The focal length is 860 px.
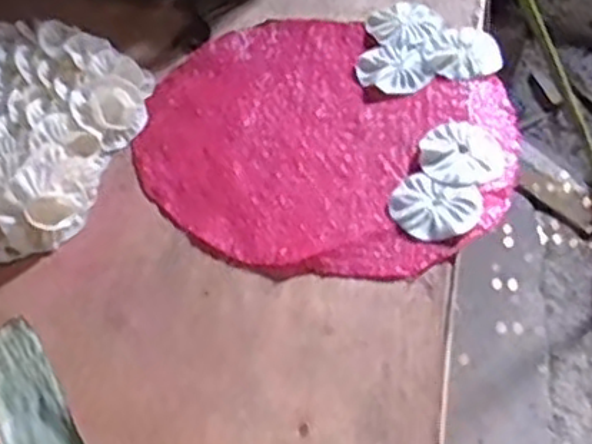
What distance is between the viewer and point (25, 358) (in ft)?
2.220

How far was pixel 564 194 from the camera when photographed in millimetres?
1956

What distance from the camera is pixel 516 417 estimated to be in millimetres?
1649

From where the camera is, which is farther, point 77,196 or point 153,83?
point 153,83

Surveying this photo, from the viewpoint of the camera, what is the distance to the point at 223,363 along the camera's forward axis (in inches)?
26.18

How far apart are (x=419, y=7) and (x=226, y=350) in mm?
454

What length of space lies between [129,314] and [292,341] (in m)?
0.137

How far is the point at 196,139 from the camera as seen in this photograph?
825 mm

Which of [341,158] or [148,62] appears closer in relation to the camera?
[341,158]

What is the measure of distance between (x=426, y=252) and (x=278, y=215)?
135 mm

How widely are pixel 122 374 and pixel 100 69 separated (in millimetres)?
340

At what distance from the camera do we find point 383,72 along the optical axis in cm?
85.7

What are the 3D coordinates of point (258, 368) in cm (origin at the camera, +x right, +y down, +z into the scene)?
(-2.8, 11.0, 65.8)

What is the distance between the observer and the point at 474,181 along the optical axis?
0.753 meters

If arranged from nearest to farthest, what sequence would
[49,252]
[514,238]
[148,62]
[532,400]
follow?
[49,252] → [148,62] → [532,400] → [514,238]

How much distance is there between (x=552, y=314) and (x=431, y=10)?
1.021 m

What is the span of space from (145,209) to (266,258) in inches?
5.06

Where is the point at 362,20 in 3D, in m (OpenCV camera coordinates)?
(0.072, -0.218, 0.918)

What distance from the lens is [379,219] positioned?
2.414 feet

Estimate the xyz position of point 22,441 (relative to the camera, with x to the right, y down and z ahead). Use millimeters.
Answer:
(-197, 157, 632)

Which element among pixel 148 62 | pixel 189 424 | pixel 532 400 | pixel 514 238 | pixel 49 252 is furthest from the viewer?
pixel 514 238

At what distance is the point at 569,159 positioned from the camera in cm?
202.4

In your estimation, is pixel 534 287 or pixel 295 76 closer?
pixel 295 76
